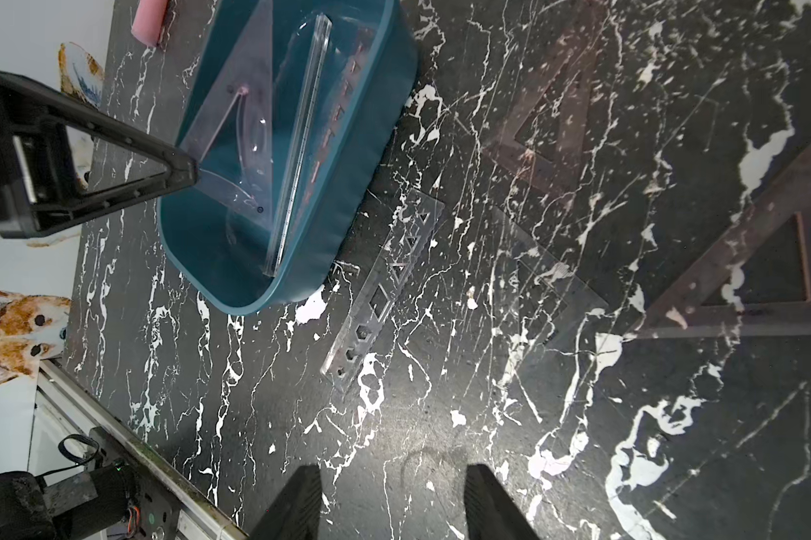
Question: Forward distance along the tool axis, fingertips to the reddish triangular ruler near [778, 204]? Report lengths in centimetres. A rough figure will do. Number only.
Answer: 10

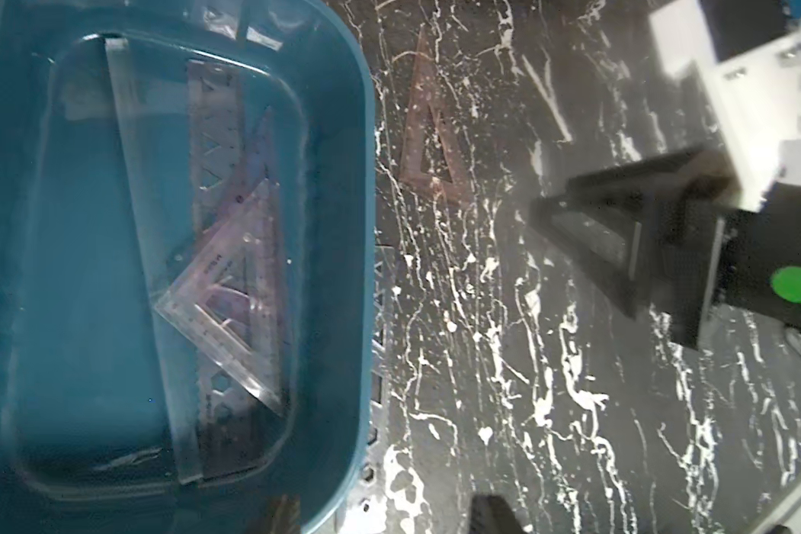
Question: Forward distance along the tool axis, fingertips to the reddish triangular ruler near [428, 102]? Report lengths in centimetres. A rough figure will do. Number only.
Answer: 31

